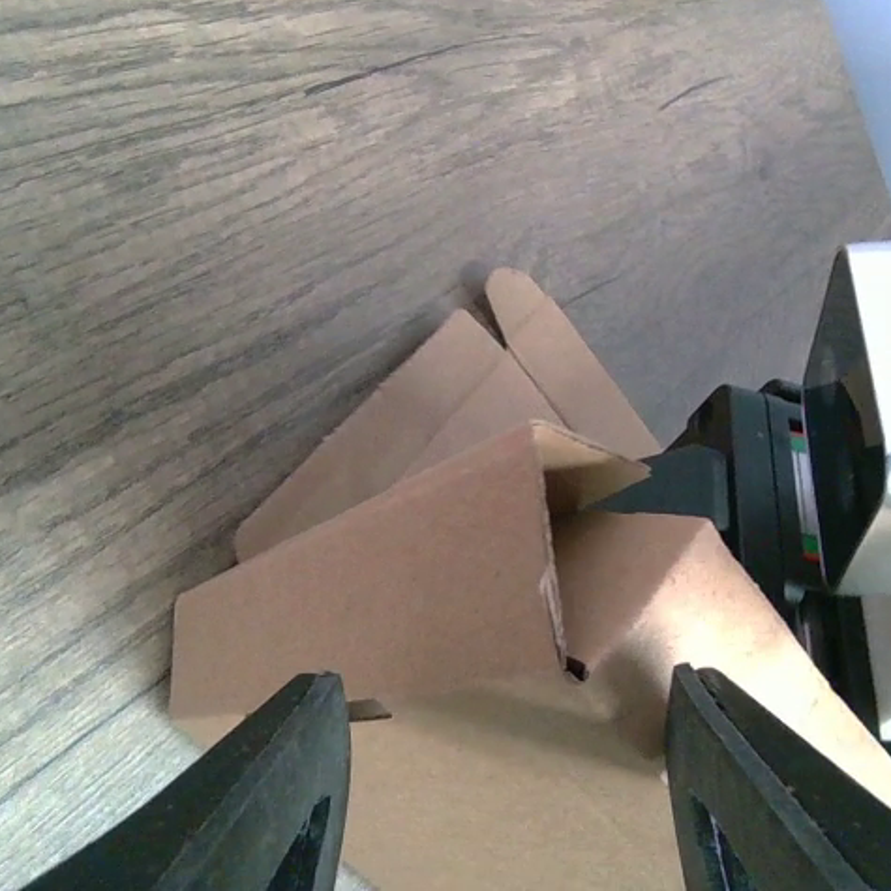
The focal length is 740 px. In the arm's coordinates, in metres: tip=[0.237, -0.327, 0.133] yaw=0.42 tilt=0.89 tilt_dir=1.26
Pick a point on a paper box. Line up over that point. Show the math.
Paper box: at (430, 563)
Spot straight below the gripper: (432, 699)
Offset right in the image ≈ -0.001 m
Offset up in the image ≈ 0.020 m
Image right, in the arm's axes = (cos(yaw), sin(yaw)) = (cos(0.42), sin(0.42)) = (0.913, 0.408)
Image up, in the arm's axes = (-sin(yaw), cos(yaw)) = (-0.408, 0.913)
Move = offset right * image right + offset up * image up = -0.001 * (0.913, 0.408) + 0.020 * (-0.408, 0.913) = (-0.009, 0.018) m
Goal = tip + move = (0.237, -0.327) + (-0.009, 0.018) = (0.228, -0.309) m
Distance to move = sqrt((-0.009)^2 + 0.018^2) = 0.02012 m
Lined up before moving (within 0.02 m)? 0.02012 >= 0.02, so no
